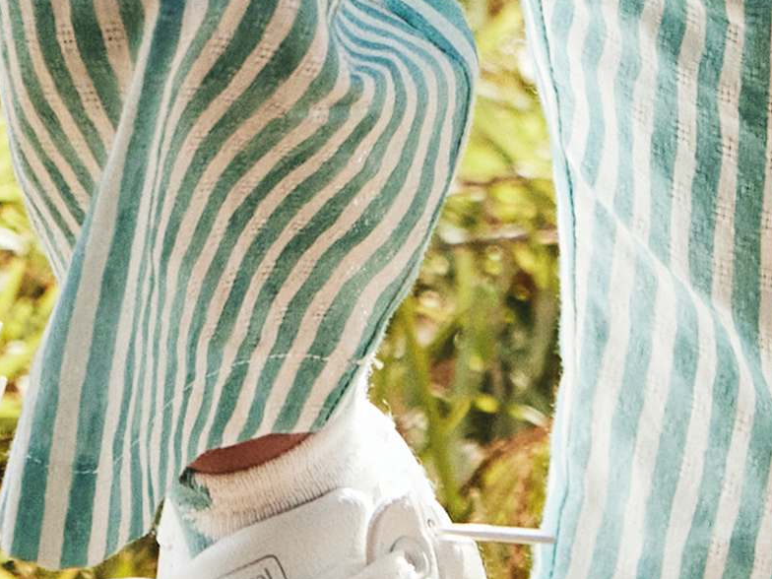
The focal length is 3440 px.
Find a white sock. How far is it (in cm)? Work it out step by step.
Location: (293, 475)
Edges: (177, 519), (398, 434)
Span in pixels = √((398 - 177)² + (519 - 434)²) = 237 px
Physical span ≈ 5.3 cm
Distance = focal length · physical span / span in pixels = 3440 · 5.3 / 237 = 76.9 cm
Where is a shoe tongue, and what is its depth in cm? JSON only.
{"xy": [282, 550], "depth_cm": 76.3}
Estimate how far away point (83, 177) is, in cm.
69.7
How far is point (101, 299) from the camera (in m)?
0.69
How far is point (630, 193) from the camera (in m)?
0.76
